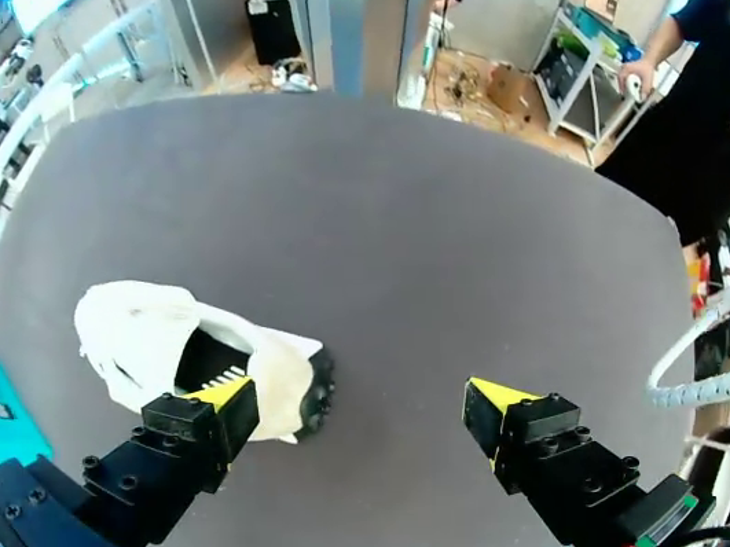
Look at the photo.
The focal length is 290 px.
(1) Given the surface at x=484, y=39 and the surface at x=435, y=329, return the one closer to the camera.
Solution: That's the surface at x=435, y=329.
(2) Distance, the surface at x=388, y=375 to the surface at x=402, y=312? Roughly is fine.
Solution: Around 60 millimeters, point to point.
(3) Give me the depth of the surface at x=402, y=312. Roughly is fine.
Solution: Approximately 267 millimeters.
